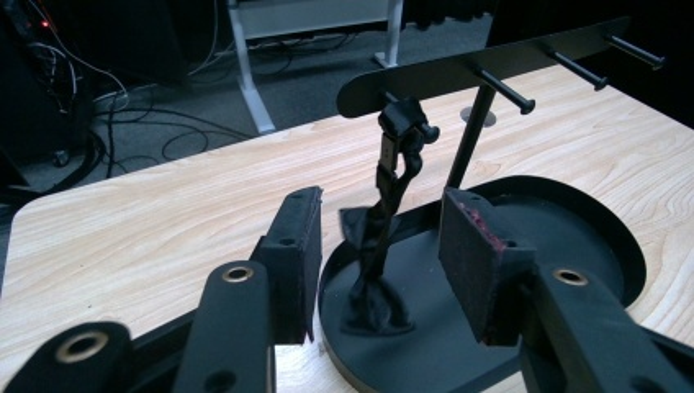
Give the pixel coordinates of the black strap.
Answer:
[385, 221]

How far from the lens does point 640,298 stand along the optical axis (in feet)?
1.022

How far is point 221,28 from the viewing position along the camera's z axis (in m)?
1.691

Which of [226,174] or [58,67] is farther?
[58,67]

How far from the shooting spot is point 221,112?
154.8 cm

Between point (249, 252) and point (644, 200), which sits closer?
point (249, 252)

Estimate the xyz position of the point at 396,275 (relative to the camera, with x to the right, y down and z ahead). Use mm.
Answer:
(45, 71, 320)

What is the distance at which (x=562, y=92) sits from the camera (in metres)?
0.540

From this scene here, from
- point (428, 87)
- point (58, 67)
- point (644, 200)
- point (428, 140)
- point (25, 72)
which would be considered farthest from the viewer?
point (58, 67)

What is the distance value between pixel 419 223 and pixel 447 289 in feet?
0.226

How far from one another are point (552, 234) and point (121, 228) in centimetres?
42.9

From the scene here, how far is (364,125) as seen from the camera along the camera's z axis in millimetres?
472

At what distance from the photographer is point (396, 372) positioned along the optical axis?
0.266m

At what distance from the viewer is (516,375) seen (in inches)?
10.52

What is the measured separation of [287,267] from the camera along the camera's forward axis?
75mm

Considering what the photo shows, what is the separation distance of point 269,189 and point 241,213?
43 mm

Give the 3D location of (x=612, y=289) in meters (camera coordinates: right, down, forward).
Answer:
(0.238, 0.082, 0.315)

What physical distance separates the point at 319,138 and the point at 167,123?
128.0 cm
